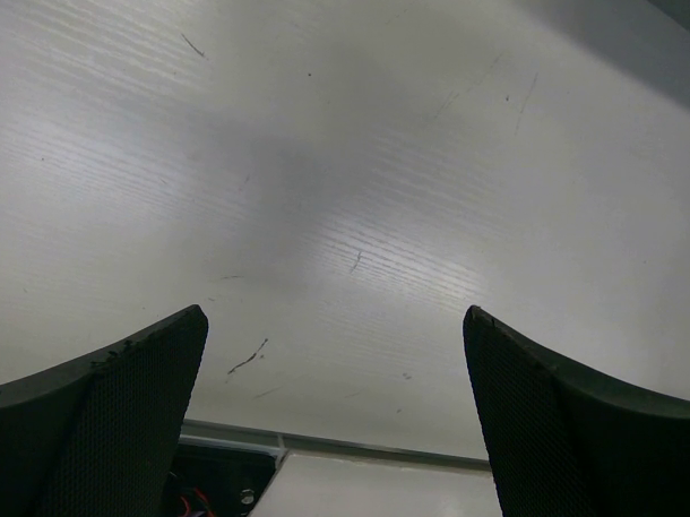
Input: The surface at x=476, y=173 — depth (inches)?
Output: 10.5 in
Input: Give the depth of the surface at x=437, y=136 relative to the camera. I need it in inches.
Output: 9.8 in
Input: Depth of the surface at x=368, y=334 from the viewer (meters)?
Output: 0.315 m
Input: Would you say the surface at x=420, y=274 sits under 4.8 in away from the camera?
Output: nope
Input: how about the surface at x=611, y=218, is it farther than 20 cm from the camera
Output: yep
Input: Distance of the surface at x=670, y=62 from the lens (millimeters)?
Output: 252 mm
